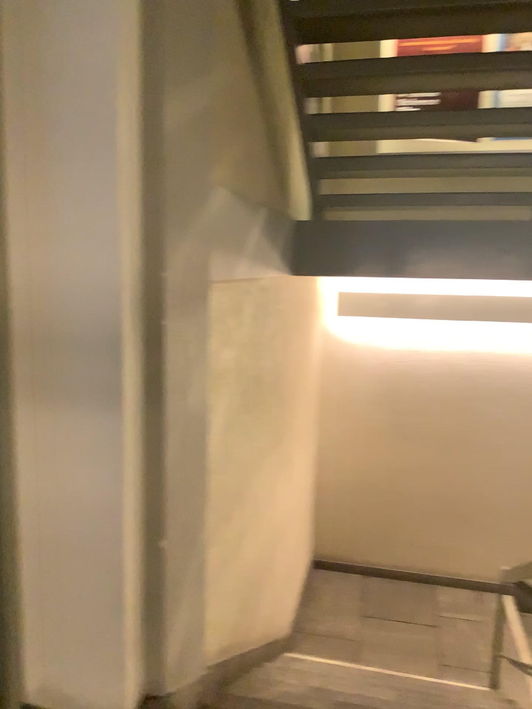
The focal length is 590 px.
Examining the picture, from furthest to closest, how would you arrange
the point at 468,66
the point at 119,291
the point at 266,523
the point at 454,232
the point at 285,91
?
the point at 454,232 → the point at 266,523 → the point at 285,91 → the point at 468,66 → the point at 119,291

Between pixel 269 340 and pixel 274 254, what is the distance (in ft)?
1.65

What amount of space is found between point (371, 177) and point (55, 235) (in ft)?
7.52

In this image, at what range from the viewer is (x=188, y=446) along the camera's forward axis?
6.42ft

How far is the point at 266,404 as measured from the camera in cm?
319

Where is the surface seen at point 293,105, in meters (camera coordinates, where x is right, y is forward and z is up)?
(0.15, 2.99, 1.22)

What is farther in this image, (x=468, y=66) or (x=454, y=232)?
(x=454, y=232)

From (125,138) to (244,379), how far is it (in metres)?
1.41

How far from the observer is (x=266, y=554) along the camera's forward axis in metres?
3.25

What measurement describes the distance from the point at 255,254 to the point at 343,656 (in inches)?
102

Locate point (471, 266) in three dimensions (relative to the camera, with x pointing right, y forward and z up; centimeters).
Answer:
(127, 364, 50)

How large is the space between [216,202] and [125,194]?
528 millimetres

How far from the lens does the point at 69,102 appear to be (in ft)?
5.34

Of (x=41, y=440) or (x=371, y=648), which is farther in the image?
(x=371, y=648)

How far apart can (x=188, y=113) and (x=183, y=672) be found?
1852mm

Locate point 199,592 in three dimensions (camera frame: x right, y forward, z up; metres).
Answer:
(-0.23, 2.10, -0.88)

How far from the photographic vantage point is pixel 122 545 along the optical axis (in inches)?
69.1

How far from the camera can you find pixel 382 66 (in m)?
2.80

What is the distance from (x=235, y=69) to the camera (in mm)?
2436

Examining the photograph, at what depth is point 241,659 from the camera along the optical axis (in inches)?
115

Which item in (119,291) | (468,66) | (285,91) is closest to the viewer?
(119,291)

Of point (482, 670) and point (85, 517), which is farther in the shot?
point (482, 670)

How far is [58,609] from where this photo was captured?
1.86 m
